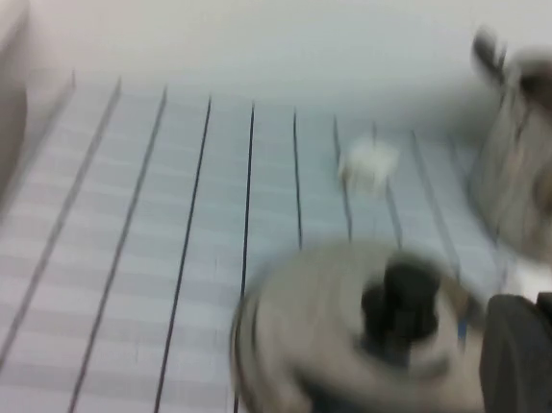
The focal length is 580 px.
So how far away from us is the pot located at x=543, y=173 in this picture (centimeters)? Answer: 51.7 cm.
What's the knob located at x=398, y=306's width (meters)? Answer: 0.049 m.
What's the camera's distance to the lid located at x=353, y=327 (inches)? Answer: 15.1 in.
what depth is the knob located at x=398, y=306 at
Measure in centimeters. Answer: 36.6 cm.
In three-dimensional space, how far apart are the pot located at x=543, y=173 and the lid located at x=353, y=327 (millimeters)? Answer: 247 mm.
